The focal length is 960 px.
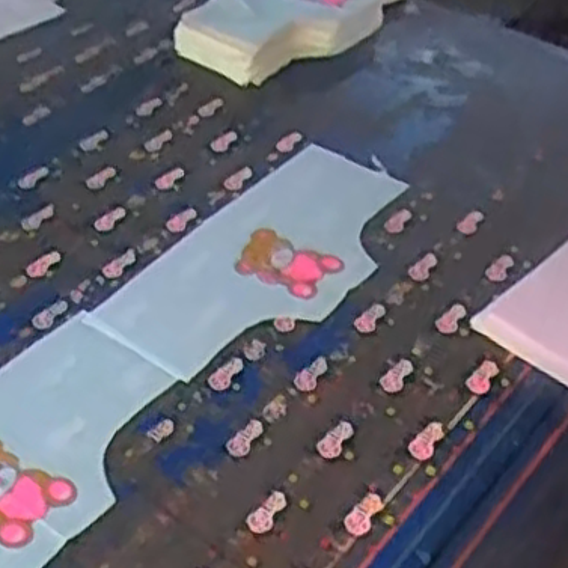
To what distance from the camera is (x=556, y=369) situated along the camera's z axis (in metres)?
0.707

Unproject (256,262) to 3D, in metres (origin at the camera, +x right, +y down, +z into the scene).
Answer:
(-0.023, -0.018, 0.811)

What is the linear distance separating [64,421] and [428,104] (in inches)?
21.01

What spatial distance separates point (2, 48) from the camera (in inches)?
43.76

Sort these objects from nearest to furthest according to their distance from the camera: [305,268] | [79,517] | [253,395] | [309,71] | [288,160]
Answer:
[79,517] → [253,395] → [305,268] → [288,160] → [309,71]

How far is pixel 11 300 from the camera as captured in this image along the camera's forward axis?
786mm

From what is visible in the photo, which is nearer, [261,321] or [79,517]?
[79,517]

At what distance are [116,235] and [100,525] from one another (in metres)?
0.301

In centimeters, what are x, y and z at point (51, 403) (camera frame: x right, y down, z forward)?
(-16.9, 8.7, 69.8)

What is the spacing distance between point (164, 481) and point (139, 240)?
0.862ft

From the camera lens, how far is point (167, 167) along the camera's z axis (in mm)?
917

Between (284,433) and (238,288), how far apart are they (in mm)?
157

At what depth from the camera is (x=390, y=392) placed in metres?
0.701

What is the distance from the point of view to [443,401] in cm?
69.3

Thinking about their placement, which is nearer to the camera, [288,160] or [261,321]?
[261,321]

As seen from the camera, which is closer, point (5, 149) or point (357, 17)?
point (5, 149)

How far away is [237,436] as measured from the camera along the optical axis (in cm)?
67.0

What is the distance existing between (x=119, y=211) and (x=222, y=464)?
0.302 meters

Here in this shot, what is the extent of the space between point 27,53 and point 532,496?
766mm

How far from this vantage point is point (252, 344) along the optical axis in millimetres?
742

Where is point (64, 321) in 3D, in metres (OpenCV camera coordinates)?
(-0.174, 0.030, 0.760)

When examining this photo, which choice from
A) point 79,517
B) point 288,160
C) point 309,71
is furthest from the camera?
point 309,71

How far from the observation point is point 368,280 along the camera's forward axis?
78.5cm
